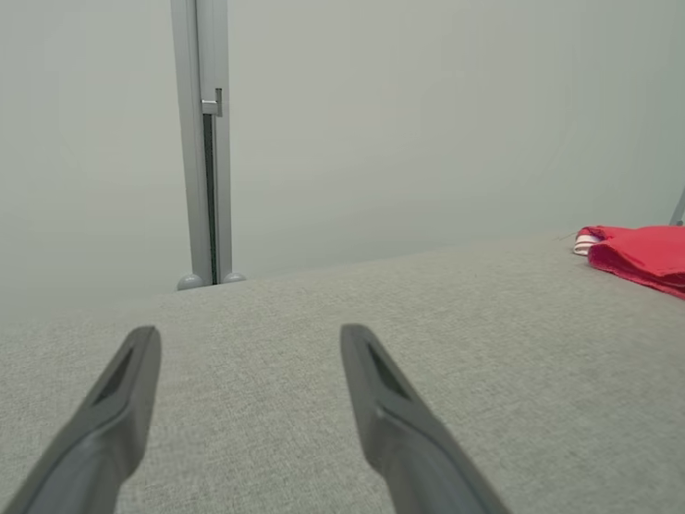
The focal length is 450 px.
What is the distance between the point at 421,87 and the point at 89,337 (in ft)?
2.086

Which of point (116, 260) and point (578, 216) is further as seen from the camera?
point (578, 216)

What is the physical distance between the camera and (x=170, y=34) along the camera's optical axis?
1.870 ft

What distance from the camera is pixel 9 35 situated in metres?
0.481

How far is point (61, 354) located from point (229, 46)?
0.477 metres

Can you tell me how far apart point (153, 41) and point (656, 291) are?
0.594 meters

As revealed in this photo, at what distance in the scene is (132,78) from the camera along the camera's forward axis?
22.17 inches

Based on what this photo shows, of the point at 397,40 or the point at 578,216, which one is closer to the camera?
the point at 397,40

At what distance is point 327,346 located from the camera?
0.286 m

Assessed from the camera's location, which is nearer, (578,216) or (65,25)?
(65,25)

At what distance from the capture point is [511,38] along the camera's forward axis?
801 mm

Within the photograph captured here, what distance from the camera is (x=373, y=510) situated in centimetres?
17.5

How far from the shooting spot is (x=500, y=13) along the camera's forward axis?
0.773m

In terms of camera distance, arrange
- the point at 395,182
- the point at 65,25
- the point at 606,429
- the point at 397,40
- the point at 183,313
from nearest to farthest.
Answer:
the point at 606,429
the point at 183,313
the point at 65,25
the point at 397,40
the point at 395,182

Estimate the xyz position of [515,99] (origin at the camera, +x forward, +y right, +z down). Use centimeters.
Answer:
(85.1, 28.6, -26.3)

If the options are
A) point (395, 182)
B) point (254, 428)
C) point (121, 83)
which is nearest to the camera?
point (254, 428)

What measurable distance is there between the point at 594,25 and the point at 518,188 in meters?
0.285

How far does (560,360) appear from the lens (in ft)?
0.951

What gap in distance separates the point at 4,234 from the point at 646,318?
0.692 metres

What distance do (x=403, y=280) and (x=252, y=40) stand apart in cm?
40.4

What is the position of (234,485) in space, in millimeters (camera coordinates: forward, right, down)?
(178, -44, 96)

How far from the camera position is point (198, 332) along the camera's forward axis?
296 millimetres

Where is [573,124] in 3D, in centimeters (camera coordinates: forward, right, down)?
(93.6, 41.8, -24.1)
